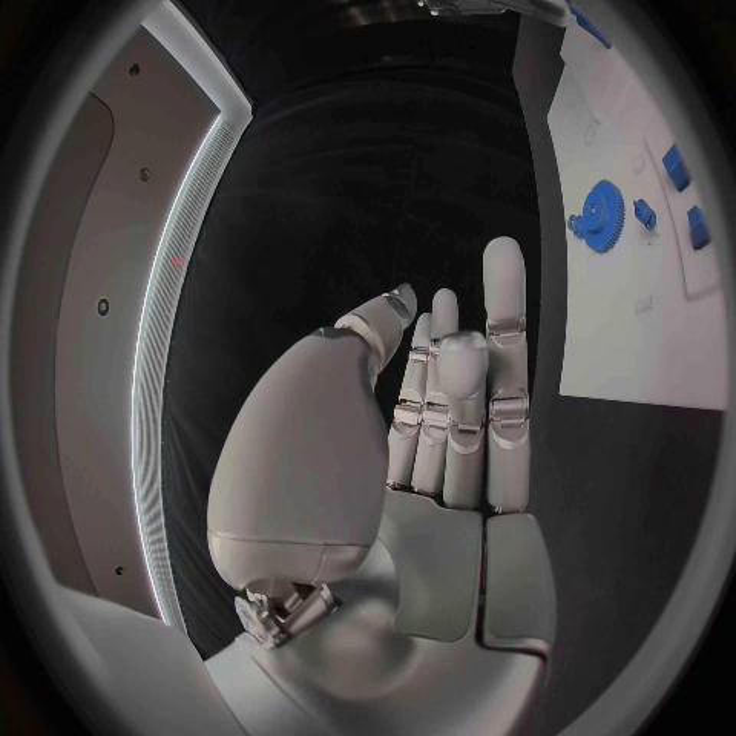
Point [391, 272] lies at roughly 0.582 metres from the camera.
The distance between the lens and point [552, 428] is 0.193 metres.
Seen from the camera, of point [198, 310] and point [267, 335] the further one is point [198, 310].
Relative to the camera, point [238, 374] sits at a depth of 0.711 metres.
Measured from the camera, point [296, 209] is 0.708 metres away.
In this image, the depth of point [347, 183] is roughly 0.657 metres.
